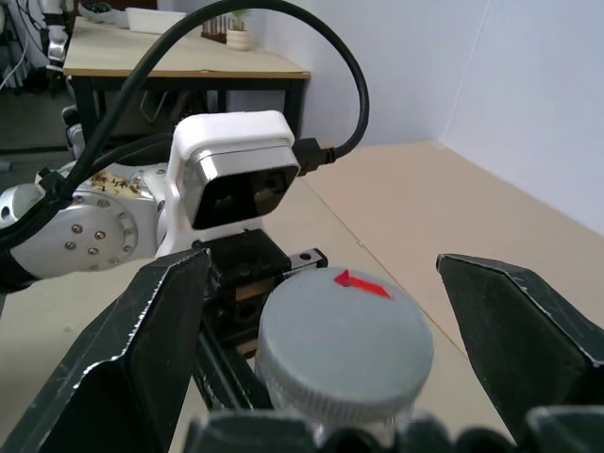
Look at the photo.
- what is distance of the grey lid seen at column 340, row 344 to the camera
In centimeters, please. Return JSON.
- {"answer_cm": 9.1}
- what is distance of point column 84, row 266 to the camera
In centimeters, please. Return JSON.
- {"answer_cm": 21.3}
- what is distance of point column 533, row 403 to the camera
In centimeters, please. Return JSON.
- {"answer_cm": 6.7}
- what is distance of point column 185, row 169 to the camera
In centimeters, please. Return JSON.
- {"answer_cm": 14.3}
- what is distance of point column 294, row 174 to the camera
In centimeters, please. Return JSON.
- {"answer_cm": 15.0}
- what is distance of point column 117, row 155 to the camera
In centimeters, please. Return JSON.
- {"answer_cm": 18.2}
